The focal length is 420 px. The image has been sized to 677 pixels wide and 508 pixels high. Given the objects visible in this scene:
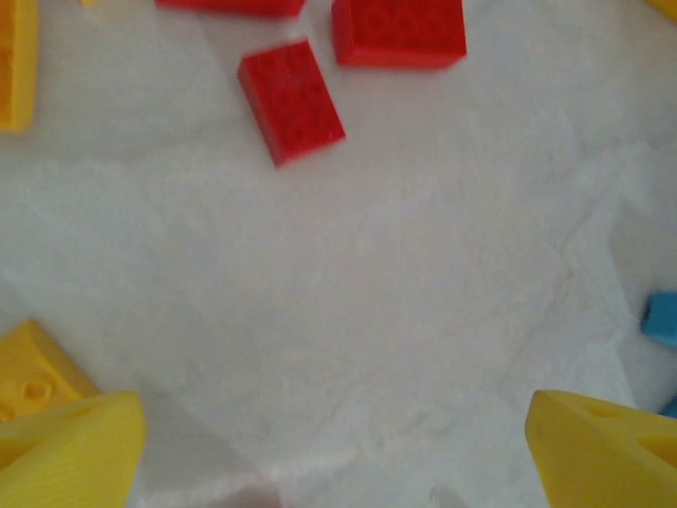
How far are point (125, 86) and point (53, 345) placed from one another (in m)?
0.111

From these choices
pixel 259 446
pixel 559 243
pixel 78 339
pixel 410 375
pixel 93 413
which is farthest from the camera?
pixel 559 243

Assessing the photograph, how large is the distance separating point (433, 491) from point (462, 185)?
0.560 ft

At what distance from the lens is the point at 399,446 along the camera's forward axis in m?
0.220

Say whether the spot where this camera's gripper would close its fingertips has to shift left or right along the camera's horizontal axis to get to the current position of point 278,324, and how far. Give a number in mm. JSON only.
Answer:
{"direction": "left", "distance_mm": 26}

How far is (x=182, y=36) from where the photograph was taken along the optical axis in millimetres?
184

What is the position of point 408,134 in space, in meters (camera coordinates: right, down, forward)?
(0.041, -0.065, 0.223)

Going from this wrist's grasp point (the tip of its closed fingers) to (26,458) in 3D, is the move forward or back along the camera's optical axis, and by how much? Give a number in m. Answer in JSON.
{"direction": "back", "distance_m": 0.030}

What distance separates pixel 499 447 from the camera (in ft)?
0.795

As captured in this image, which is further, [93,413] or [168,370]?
[168,370]

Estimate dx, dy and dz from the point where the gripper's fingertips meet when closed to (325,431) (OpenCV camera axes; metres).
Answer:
(-0.004, 0.052, 0.113)

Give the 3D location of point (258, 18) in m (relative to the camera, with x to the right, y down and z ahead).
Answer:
(-0.035, -0.113, 0.196)

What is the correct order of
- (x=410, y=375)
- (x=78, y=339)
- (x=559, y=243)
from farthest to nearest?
(x=559, y=243) > (x=410, y=375) > (x=78, y=339)

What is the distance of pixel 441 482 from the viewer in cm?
22.9

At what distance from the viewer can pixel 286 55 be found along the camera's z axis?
0.179m

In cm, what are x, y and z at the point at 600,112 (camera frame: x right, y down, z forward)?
(17.7, -9.4, 27.1)

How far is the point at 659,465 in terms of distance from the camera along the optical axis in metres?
0.060

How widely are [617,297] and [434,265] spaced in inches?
5.74

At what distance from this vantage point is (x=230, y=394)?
0.191m

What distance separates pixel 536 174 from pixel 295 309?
6.69 inches

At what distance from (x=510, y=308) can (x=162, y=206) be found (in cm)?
19.8

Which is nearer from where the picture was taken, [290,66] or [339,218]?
[290,66]

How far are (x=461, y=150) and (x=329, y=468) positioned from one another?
0.603ft

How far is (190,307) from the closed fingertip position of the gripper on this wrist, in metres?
0.113

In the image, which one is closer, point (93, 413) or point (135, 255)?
point (93, 413)

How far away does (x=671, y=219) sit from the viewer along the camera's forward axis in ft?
0.967

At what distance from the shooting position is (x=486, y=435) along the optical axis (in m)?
0.239
